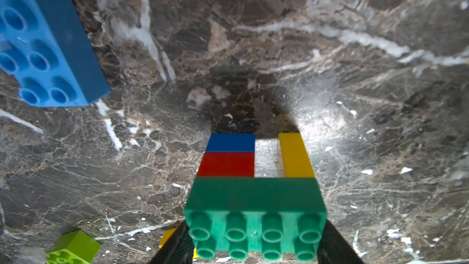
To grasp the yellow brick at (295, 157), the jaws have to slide right.
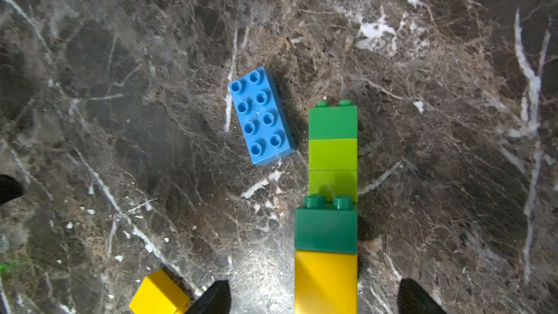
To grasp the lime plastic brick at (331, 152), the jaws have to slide right.
